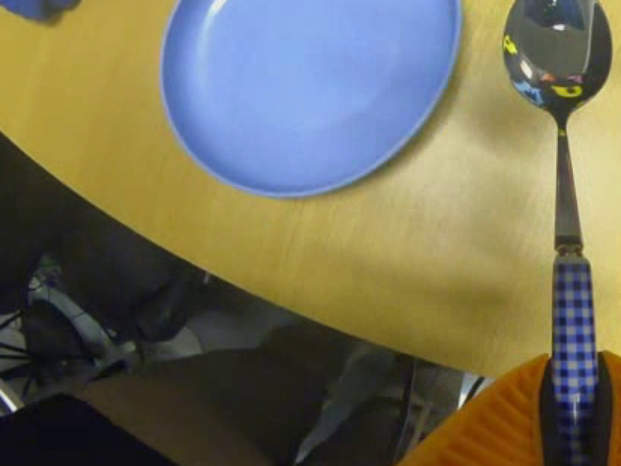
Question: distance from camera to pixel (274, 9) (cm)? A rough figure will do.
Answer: 30 cm

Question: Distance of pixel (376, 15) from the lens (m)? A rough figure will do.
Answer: 0.28 m

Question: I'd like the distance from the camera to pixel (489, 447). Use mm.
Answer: 92 mm

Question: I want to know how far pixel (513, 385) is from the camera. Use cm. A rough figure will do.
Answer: 11 cm

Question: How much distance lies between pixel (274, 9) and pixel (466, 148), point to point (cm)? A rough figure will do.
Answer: 17 cm

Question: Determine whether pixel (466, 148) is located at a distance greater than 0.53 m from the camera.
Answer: Nope

